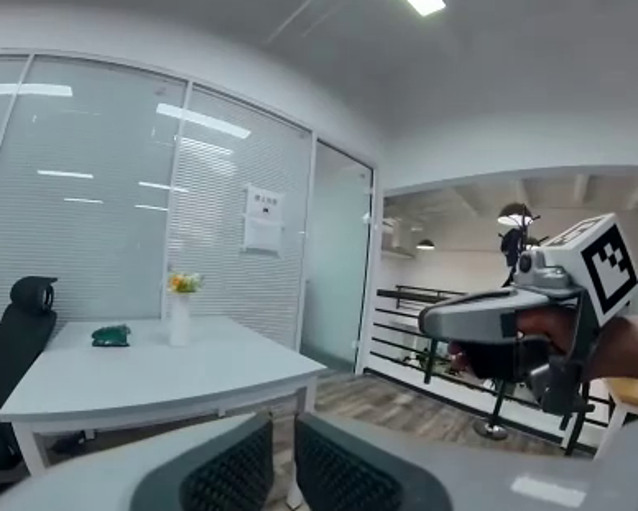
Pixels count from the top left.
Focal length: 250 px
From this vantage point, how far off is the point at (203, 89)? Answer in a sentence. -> The point at (203, 89) has a depth from the camera of 1.56 metres.
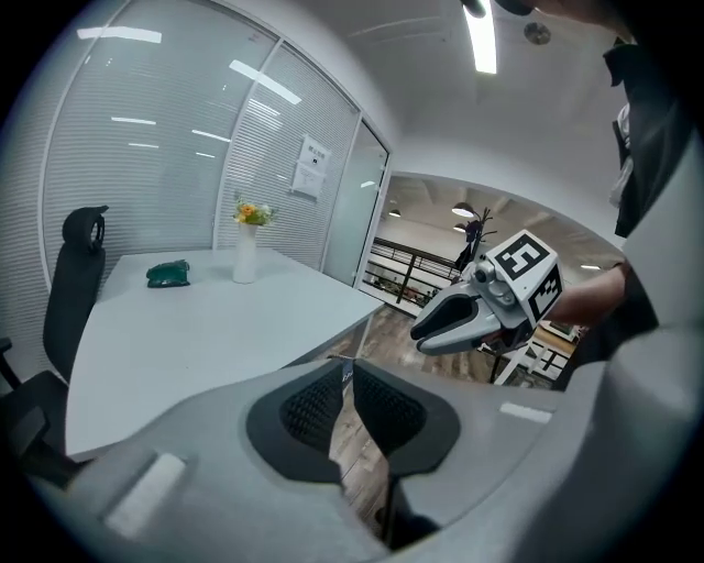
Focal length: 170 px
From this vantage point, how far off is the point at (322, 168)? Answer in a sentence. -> The point at (322, 168) has a depth from the camera of 1.37 metres.
